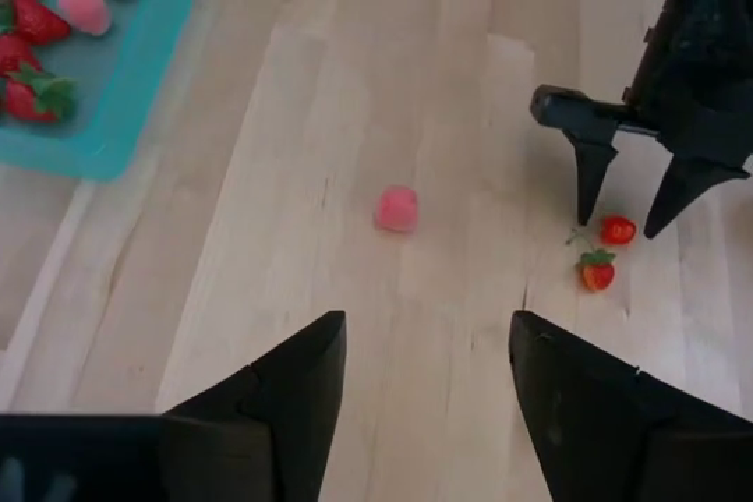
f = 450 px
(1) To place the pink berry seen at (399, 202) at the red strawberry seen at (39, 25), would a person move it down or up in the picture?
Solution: up
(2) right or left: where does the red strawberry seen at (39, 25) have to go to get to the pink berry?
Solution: right
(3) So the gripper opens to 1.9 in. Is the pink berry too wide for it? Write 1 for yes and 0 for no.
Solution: 0
